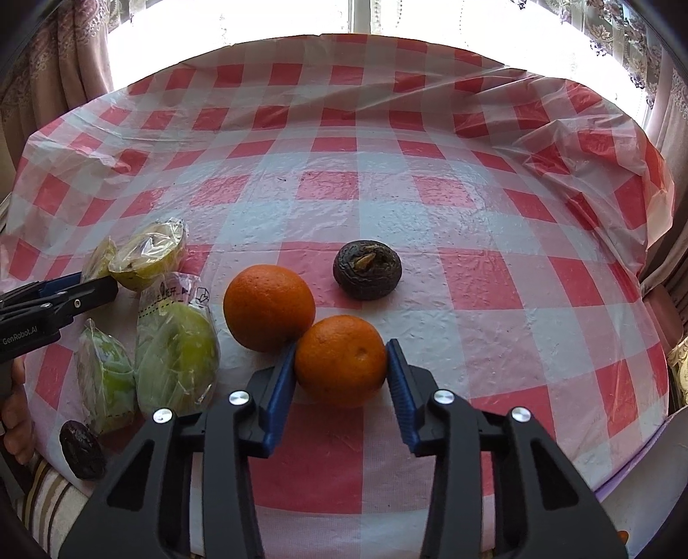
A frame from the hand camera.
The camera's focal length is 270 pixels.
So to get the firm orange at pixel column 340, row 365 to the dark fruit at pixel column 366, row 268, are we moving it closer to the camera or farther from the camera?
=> farther
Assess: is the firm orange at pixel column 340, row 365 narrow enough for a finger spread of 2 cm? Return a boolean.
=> false
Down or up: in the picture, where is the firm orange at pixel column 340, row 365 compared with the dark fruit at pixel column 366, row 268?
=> down
